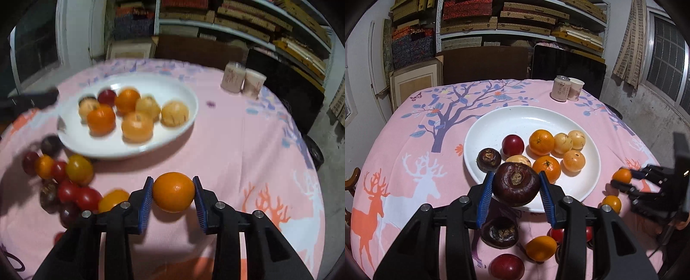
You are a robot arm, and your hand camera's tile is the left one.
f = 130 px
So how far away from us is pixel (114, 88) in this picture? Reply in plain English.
It's roughly 10.7 inches from the lens.
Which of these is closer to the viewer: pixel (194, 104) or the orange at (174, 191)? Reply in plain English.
The closer one is the orange at (174, 191).
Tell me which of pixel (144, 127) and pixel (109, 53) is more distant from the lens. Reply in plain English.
I'd go with pixel (109, 53).
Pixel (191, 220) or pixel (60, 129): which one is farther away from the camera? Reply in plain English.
Looks like pixel (60, 129).
